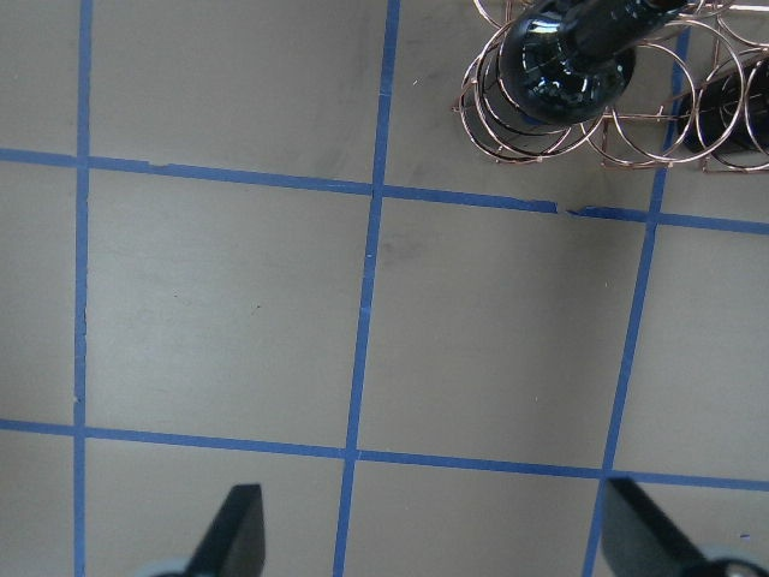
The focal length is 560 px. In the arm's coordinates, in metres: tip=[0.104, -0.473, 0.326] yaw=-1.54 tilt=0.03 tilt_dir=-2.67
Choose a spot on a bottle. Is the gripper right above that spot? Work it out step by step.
Bottle: at (567, 53)
Going straight down, the gripper lands at: (397, 310)
Error right in the image ≈ 0.081 m
Error up in the image ≈ 0.160 m
Image right, in the arm's axes = (cos(yaw), sin(yaw)) = (cos(-1.54), sin(-1.54)) = (0.031, -1.000)
Image up, in the arm's axes = (-sin(yaw), cos(yaw)) = (1.000, 0.031)
Move = error right · image right + error up · image up = 0.081 · (0.031, -1.000) + 0.160 · (1.000, 0.031) = (0.163, -0.076) m
Target = tip + move = (0.104, -0.473) + (0.163, -0.076) = (0.267, -0.549) m
Distance to move = √(0.163² + (-0.076)²) = 0.180 m
Lined up (within 0.02 m)? 0.180 ≥ 0.02, so no
